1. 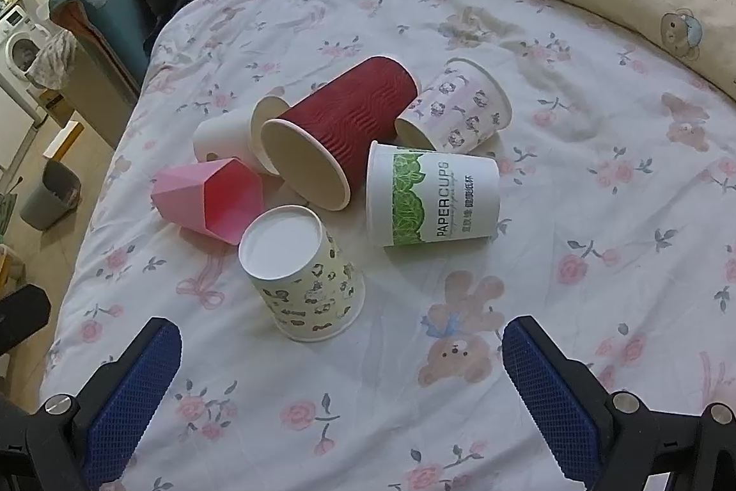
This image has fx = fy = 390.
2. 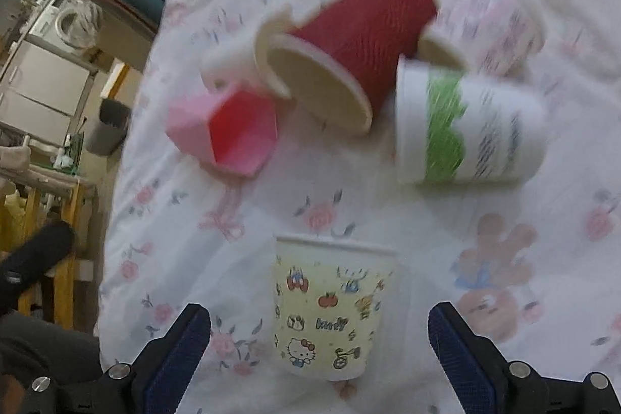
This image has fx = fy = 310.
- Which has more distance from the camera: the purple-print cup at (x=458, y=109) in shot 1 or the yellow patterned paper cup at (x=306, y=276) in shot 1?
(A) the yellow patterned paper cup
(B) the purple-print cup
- (B) the purple-print cup
